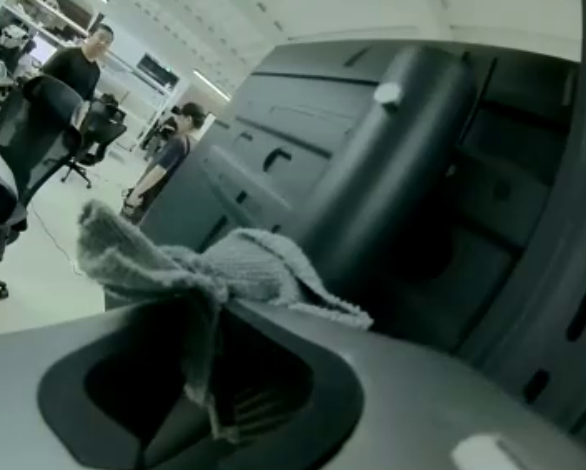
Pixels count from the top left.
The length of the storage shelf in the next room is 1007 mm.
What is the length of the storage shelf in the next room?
The storage shelf in the next room is 1007 mm long.
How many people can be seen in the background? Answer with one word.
Two
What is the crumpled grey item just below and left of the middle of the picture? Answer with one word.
Cloth
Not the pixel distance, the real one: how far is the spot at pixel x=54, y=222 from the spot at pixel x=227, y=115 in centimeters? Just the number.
228.0
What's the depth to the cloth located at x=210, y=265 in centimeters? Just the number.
9.9
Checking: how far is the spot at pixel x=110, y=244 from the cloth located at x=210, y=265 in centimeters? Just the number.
4.0
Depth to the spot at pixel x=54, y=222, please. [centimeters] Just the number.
161.2
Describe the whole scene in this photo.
A tilted view shows a crumpled, knitted-looking cloth held at a dark opening in the gripper near the bottom of the picture. Behind it is a large dark object with a thick rounded bar and molded panels. In the background on the left, people are in a bright room with office chairs.
